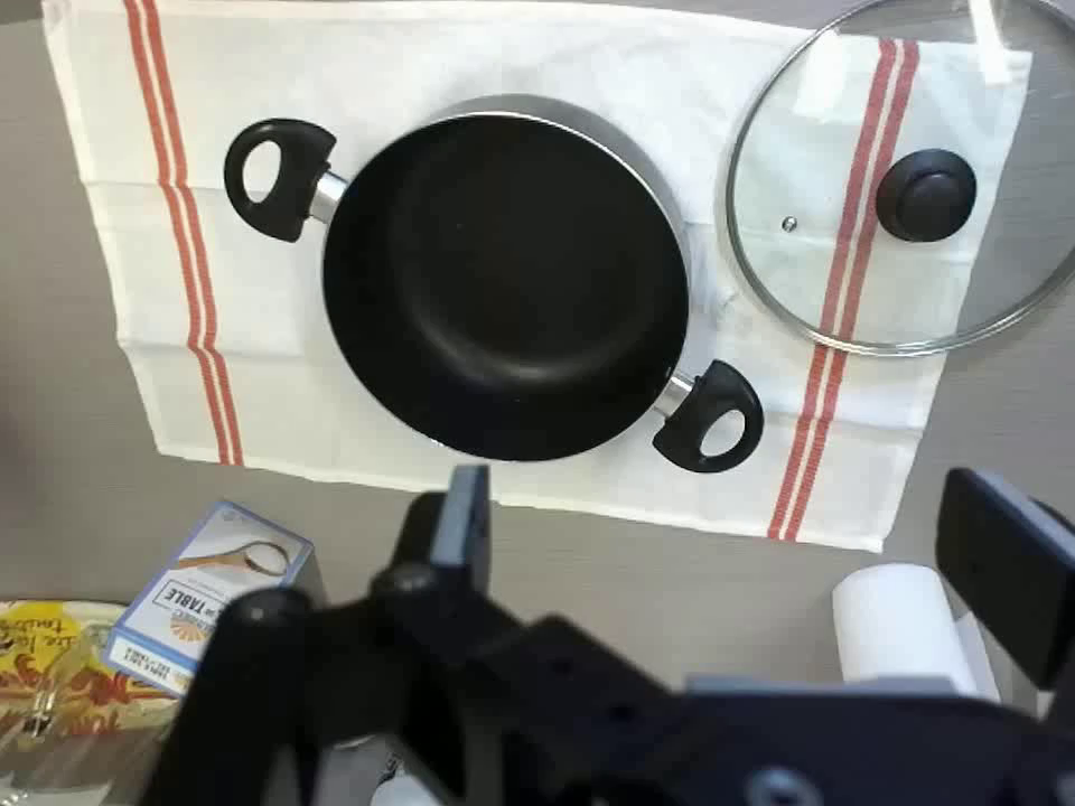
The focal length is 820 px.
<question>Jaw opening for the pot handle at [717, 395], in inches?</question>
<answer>2.4</answer>
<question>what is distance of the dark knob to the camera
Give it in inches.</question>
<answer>19.8</answer>
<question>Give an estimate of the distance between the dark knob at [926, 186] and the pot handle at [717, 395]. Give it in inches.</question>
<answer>7.1</answer>
